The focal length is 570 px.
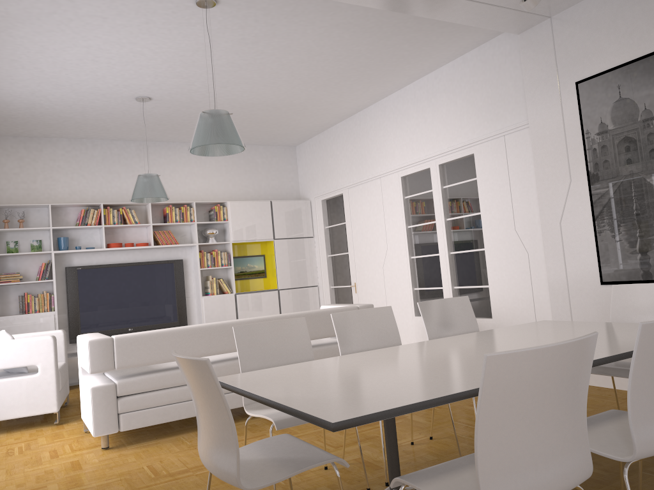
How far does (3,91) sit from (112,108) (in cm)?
124

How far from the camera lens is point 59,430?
511 cm

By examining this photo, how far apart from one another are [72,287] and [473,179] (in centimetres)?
562

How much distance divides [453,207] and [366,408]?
5.07 m

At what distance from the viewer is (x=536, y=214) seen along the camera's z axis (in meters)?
5.60

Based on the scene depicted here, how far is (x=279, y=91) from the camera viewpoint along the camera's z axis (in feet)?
23.2

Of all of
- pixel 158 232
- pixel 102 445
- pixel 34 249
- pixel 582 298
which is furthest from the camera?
pixel 158 232

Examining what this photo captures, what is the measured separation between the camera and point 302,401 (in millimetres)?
2082

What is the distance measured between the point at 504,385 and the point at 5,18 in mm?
4885

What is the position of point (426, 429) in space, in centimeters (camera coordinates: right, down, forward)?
(72, 142, 410)

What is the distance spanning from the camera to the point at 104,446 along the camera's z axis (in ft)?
14.2

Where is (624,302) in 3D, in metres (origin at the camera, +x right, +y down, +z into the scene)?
(1.97, 0.46, 3.74)

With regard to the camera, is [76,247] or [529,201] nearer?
[529,201]

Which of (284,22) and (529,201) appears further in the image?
(529,201)

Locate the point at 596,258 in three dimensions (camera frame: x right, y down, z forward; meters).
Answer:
(2.32, 0.22, 4.87)

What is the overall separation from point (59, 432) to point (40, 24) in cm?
354

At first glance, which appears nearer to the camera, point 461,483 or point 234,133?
point 461,483

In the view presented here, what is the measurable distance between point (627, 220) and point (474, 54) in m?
2.61

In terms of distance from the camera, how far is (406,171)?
24.2 ft

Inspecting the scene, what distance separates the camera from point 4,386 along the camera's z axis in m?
5.17

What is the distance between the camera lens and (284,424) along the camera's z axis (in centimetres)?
284

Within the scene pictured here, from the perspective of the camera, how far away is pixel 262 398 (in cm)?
223

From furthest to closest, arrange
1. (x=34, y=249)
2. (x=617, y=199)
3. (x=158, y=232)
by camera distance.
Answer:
1. (x=158, y=232)
2. (x=34, y=249)
3. (x=617, y=199)
